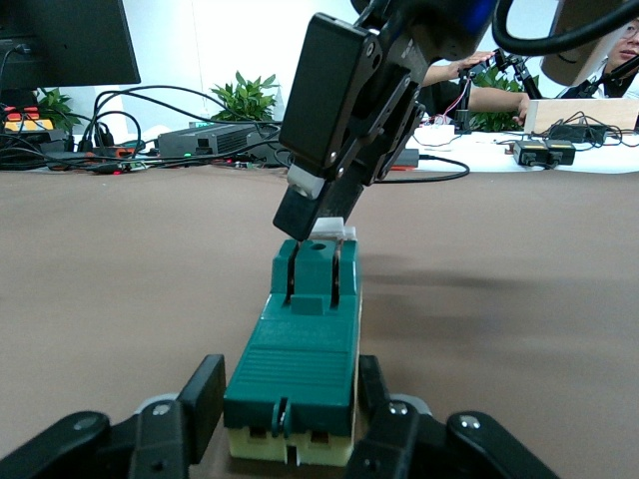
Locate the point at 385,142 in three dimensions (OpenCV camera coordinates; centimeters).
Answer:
(3.9, -6.2, 23.7)

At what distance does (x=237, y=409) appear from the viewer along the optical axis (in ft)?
0.426

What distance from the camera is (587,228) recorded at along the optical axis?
1.159 feet

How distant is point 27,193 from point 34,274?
1.097 feet

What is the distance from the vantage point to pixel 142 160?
2.200 feet

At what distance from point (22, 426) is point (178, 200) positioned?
35.4 cm

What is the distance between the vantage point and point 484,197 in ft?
1.508

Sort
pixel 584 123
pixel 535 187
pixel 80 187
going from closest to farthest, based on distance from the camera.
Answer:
pixel 535 187 → pixel 80 187 → pixel 584 123

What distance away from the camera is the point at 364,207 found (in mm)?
433

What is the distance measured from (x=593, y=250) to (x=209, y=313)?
295 mm

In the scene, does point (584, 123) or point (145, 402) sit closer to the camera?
point (145, 402)

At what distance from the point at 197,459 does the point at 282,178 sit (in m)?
0.487

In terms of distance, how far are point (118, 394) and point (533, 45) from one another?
0.766 feet

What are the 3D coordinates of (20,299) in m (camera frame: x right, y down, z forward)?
(-0.201, 0.037, 0.255)

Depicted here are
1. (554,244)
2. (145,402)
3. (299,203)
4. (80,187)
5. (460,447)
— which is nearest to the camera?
(460,447)

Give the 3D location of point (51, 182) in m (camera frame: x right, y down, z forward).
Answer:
(-0.427, -0.098, 0.604)

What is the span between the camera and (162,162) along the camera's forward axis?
0.680 m

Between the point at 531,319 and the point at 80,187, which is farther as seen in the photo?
the point at 80,187

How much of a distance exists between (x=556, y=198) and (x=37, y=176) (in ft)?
2.608

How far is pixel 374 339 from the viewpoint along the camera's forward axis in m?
0.206

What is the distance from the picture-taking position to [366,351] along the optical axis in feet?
0.647

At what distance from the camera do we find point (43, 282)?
0.278 meters

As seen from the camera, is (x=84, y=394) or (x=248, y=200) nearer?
(x=84, y=394)
